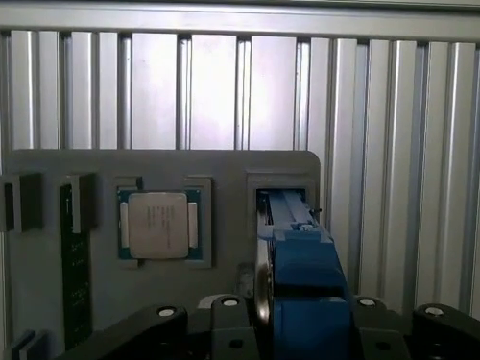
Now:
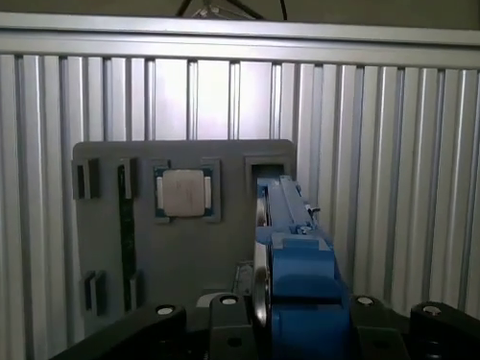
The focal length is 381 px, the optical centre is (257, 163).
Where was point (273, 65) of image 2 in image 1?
[298, 42]
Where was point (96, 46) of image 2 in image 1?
[50, 16]
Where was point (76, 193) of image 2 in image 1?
[2, 223]
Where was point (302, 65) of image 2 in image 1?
[340, 41]
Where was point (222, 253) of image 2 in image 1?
hidden
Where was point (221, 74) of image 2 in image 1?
[225, 55]
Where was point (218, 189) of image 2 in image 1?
[209, 221]
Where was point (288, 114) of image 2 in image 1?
[319, 115]
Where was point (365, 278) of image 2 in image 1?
hidden
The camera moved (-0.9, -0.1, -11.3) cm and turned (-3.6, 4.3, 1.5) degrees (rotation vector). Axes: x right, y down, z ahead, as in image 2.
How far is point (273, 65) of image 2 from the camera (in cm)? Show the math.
In image 1: (298, 42)
Lens distortion: small
Without the rotation = (298, 42) rotated by (3.6, -4.3, -1.5) degrees = (266, 15)
Disparity in y = 15 - 65 = -50 px
Pixels from centre = 15 - 163 = -148 px
Depth = (focal length * move down - pixels from centre * move ahead) / disparity = (381 * (-0.1) - (-148) * (-11.3)) / (-50) = (-38.1 - 1672.4) / (-50) = -1710.5 / (-50) = 34.2 cm
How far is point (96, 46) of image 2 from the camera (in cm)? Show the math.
In image 1: (50, 16)
Lens distortion: small
Without the rotation = (50, 16) rotated by (3.6, -4.3, -1.5) degrees = (0, -14)
Disparity in x = 0 - 96 = -96 px
Pixels from centre = 0 - 257 = -257 px
Depth = (focal length * move right - pixels from centre * move ahead) / disparity = (381 * (-0.9) - (-257) * (-11.3)) / (-96) = (-342.9 - 2904.1) / (-96) = -3247 / (-96) = 33.8 cm
